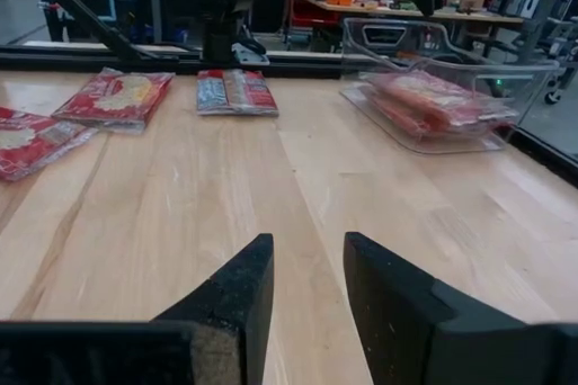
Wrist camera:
Q1. From the camera's view, if a tape measure were pulled out from the top red popcorn packet located at (114,105) to reach the gripper, which way would it extend, right or left?
A1. Right.

Q2. Poking the top red popcorn packet located at (114,105) so it moves toward the image's vertical centre line: right or left side?
A2. Left.

